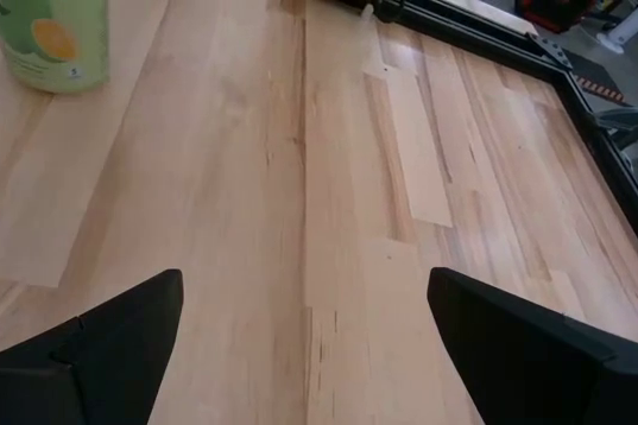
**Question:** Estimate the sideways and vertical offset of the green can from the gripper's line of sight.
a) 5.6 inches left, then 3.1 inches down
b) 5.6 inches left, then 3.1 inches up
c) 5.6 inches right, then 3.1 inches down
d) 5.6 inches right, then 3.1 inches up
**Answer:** b)

